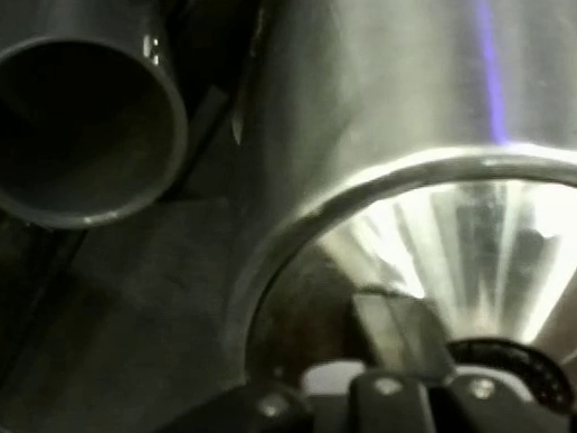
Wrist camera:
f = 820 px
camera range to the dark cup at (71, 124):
0.26 meters
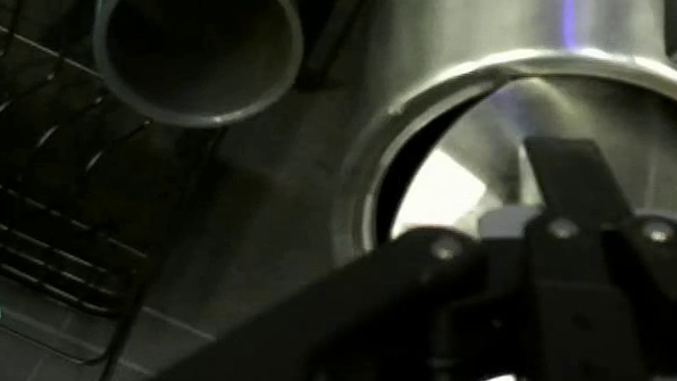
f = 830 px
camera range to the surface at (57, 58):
0.46 meters
